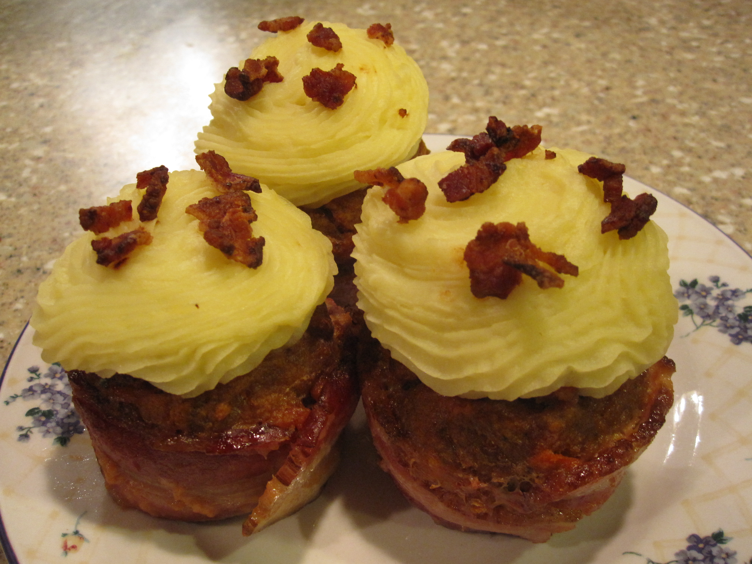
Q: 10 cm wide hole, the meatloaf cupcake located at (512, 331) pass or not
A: Yes.
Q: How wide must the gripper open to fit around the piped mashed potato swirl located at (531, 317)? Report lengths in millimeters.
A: Around 72 mm.
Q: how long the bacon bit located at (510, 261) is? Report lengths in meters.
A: Around 0.024 m.
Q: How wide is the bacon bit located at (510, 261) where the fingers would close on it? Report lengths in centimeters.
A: Around 1.6 cm.
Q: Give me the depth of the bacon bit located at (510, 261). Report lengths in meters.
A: Around 0.178 m.
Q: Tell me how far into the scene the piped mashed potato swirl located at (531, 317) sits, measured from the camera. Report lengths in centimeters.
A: Around 18.6 cm.
